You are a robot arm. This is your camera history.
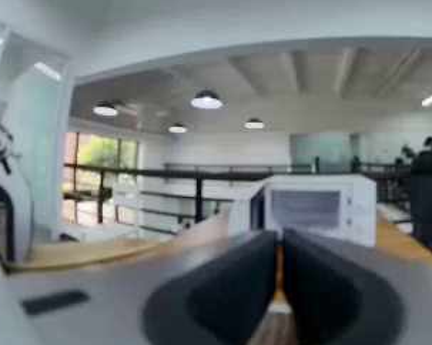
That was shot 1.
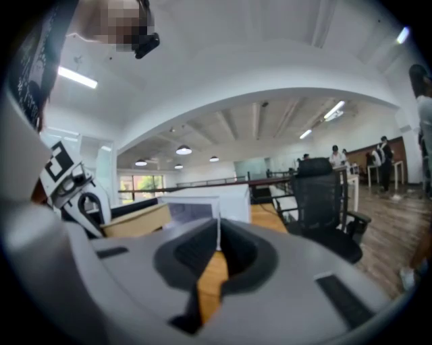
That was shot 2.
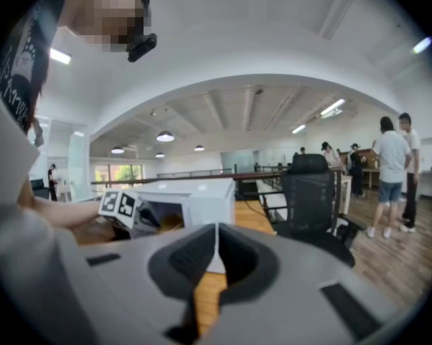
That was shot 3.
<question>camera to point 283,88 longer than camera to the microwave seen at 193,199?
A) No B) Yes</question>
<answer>B) Yes</answer>
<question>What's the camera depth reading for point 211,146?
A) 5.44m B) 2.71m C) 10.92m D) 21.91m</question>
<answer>A) 5.44m</answer>
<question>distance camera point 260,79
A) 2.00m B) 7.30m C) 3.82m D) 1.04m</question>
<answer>D) 1.04m</answer>
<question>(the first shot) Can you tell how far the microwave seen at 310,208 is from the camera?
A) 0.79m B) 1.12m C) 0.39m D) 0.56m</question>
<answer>A) 0.79m</answer>
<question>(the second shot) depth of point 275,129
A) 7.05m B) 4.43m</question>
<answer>B) 4.43m</answer>
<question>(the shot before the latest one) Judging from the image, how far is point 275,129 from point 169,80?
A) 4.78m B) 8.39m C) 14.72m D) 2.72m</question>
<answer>A) 4.78m</answer>
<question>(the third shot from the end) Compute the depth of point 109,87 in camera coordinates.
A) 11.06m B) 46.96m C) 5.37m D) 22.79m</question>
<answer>C) 5.37m</answer>
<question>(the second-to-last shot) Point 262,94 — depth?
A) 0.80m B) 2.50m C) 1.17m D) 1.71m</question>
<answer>C) 1.17m</answer>
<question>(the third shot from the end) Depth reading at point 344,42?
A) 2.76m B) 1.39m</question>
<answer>B) 1.39m</answer>
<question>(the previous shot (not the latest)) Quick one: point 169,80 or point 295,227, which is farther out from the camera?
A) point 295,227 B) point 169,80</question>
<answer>B) point 169,80</answer>
